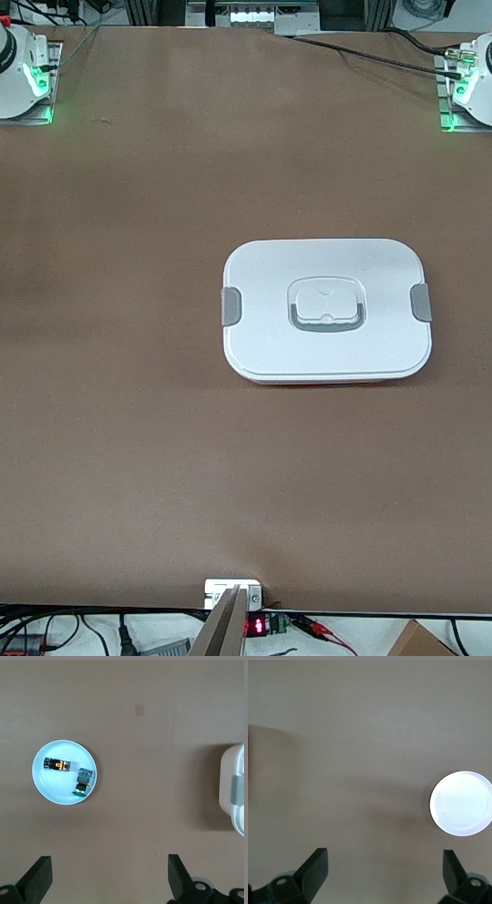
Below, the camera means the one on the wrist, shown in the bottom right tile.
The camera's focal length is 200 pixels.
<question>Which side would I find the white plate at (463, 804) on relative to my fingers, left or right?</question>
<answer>right</answer>
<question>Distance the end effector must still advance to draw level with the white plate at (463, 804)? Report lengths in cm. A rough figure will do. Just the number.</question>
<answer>39</answer>
